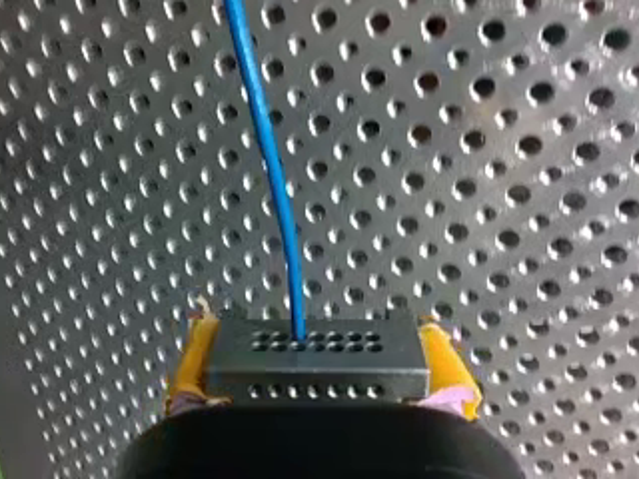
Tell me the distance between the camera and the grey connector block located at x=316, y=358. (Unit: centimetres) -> I'd say 10.8 cm.
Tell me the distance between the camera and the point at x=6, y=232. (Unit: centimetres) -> I'd say 31.3 cm.
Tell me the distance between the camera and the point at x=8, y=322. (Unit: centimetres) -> I'd say 34.5 cm.
